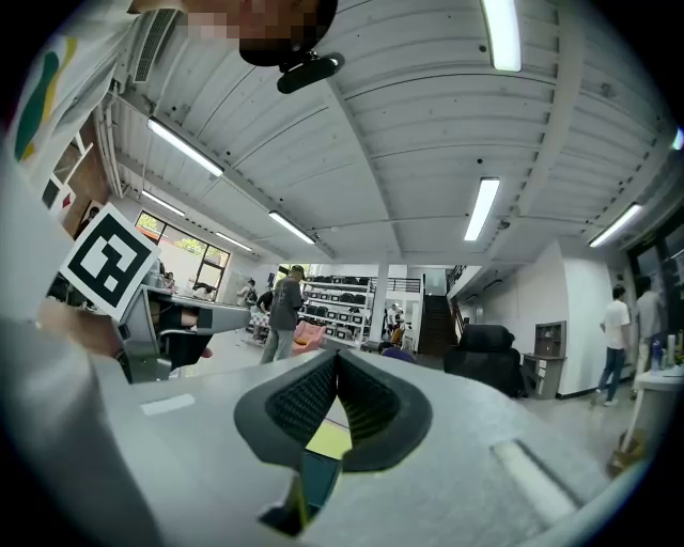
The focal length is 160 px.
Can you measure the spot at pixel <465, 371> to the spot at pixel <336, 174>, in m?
2.335 metres.
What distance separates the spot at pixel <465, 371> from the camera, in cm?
72.1 centimetres.
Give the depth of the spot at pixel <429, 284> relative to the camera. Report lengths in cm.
584.0 centimetres.
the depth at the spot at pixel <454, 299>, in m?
5.130 metres.
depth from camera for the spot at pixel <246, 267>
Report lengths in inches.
203.8 inches.
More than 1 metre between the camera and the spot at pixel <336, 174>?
Yes.
